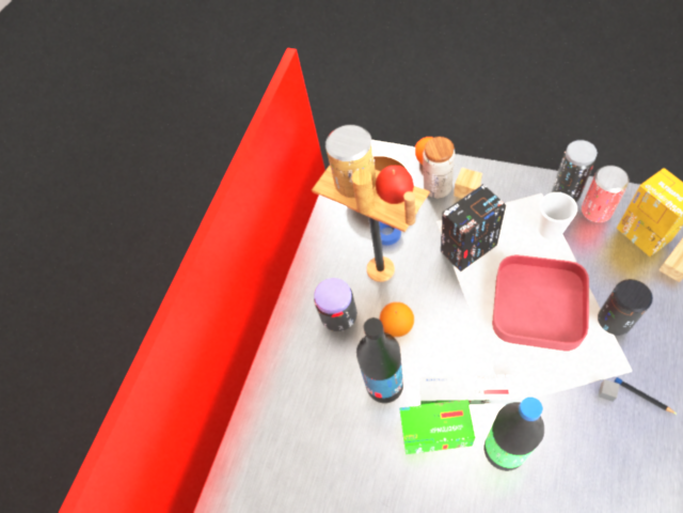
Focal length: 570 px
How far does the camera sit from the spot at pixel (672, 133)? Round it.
205 cm
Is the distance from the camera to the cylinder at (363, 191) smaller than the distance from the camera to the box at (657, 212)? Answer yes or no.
yes
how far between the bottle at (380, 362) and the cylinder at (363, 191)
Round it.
28 cm
